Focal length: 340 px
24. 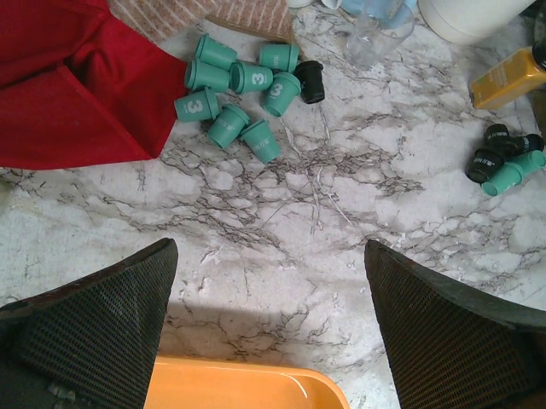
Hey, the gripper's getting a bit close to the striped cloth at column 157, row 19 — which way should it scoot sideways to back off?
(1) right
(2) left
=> 1
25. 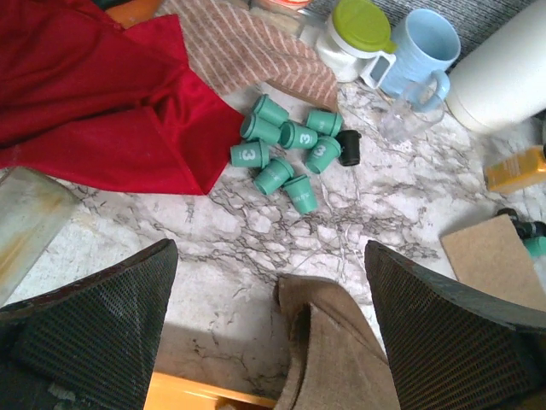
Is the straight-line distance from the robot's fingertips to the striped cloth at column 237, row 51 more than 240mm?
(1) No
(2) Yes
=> 2
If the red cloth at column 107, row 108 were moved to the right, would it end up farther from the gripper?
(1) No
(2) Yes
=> 1
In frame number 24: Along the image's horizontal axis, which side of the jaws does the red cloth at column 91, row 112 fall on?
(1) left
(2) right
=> 1
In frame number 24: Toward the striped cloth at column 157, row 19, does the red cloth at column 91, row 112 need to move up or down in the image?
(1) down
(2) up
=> 2
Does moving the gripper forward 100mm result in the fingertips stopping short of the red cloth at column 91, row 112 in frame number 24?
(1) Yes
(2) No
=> 1
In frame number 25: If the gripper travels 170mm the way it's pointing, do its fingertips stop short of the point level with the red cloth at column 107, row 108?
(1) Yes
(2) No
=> 1
